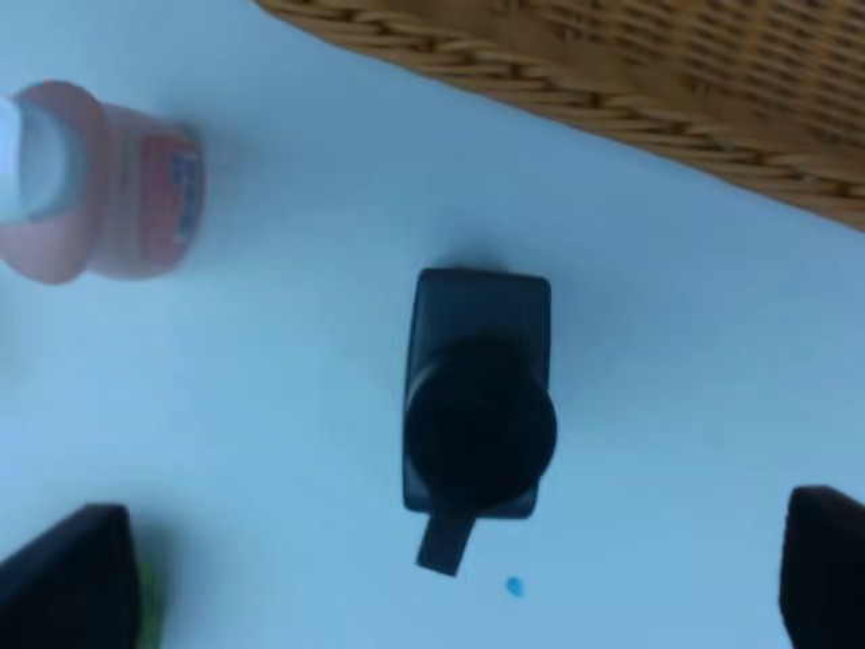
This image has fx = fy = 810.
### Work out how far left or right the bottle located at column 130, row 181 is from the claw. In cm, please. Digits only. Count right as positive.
-9.6

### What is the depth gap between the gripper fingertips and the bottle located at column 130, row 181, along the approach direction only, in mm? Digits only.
149

